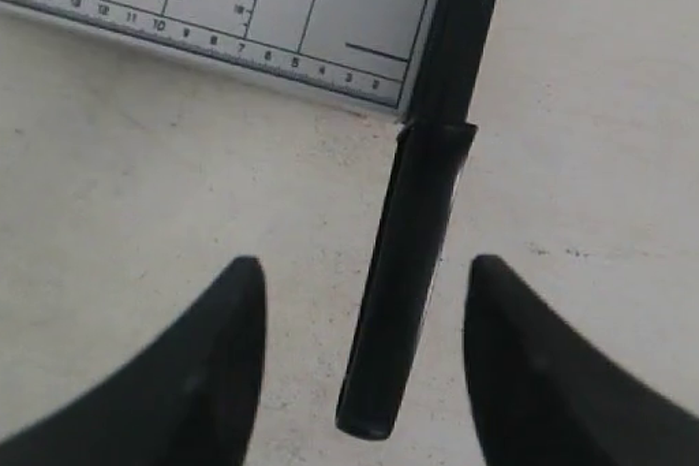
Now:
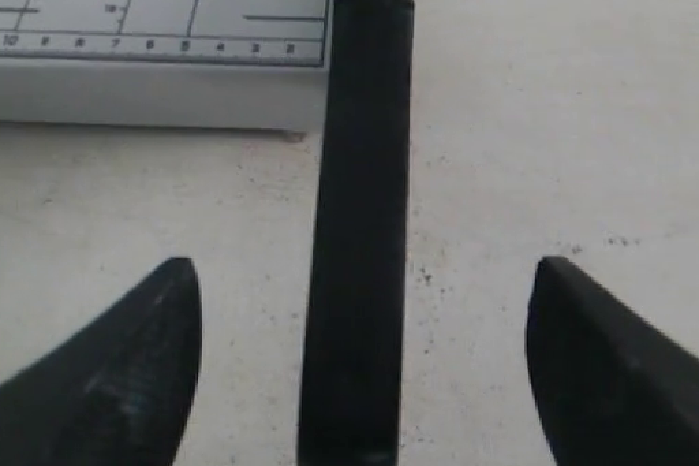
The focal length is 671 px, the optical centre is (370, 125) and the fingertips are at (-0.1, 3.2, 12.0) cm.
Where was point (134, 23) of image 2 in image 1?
[257, 30]
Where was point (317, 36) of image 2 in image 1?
[399, 76]
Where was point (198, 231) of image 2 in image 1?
[280, 175]
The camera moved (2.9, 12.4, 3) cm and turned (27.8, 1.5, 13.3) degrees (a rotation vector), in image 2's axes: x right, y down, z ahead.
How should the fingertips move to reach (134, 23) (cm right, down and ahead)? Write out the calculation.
Match in image 1: (257, 30)
Lens distortion: small
Corrected for the turn = (257, 30) rotated by (-27.8, -1.5, -13.3) degrees = (251, 397)
Shift in y = 397 − 23 = 374 px
Pixels from centre = 397 − 125 = 272 px
Depth = (focal length × move down − pixels from centre × move ahead) / shift = (671 × 12.4 − 272 × 3) / 374 = (8320.4 − 816) / 374 = 7504.4 / 374 = 20.1 cm
Right of the camera = (x − centre x) × depth / focal length = (134 − 370) × 20.1 / 671 = -7.1 cm
Down from the camera = (y − centre y) × depth / focal length = (23 − 125) × 20.1 / 671 = -3.1 cm
From the fingertips = (right, down, depth) − fingertips = (-7.1, -3.1, 20.1) − (-0.1, 3.2, 12.0) = (-7.0, -6.3, 8.1) cm
Between the fingers? no
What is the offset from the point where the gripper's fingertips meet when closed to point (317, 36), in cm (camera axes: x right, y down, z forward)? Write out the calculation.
Match in image 1: (399, 76)
Lens distortion: small
Corrected for the turn = (399, 76) rotated by (-27.8, -1.5, -13.3) degrees = (410, 411)
Shift in y = 411 − 36 = 375 px
Pixels from centre = 411 − 125 = 286 px
Depth = (focal length × move down − pixels from centre × move ahead) / shift = (671 × 12.4 − 286 × 3) / 375 = (8320.4 − 858) / 375 = 7462.4 / 375 = 19.9 cm
Right of the camera = (x − centre x) × depth / focal length = (317 − 370) × 19.9 / 671 = -1.6 cm
Down from the camera = (y − centre y) × depth / focal length = (36 − 125) × 19.9 / 671 = -2.6 cm
From the fingertips = (right, down, depth) − fingertips = (-1.6, -2.6, 19.9) − (-0.1, 3.2, 12.0) = (-1.5, -5.8, 7.9) cm
Between the fingers? no
